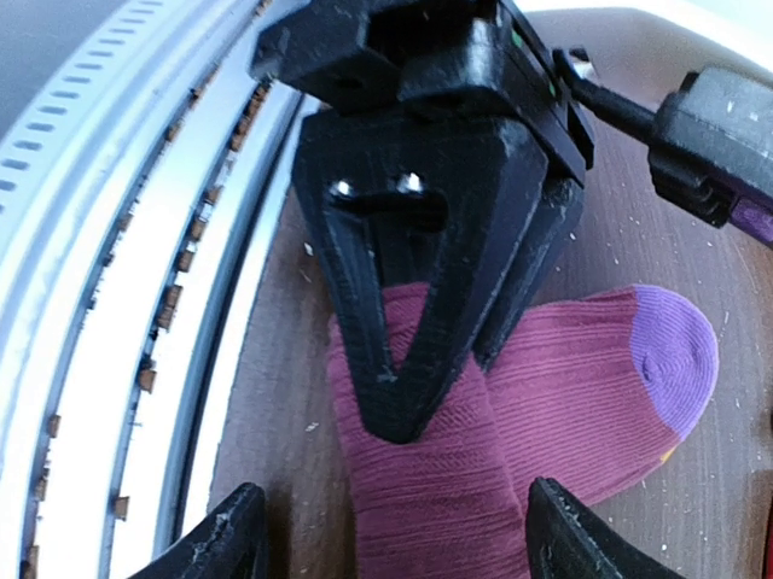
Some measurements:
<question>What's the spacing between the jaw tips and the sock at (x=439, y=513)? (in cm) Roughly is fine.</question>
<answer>1 centimeter</answer>
